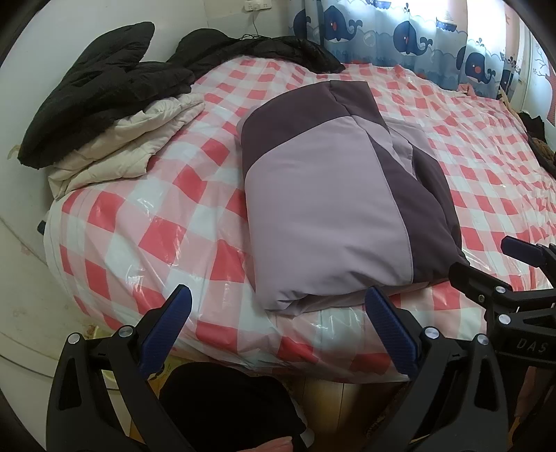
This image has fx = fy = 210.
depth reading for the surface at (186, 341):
24.7 cm
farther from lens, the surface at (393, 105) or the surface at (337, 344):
the surface at (393, 105)
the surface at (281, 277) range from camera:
19.4 cm
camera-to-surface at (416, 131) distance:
32.2 cm
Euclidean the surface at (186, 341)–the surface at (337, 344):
19.9 cm
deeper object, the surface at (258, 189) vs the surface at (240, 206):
the surface at (240, 206)
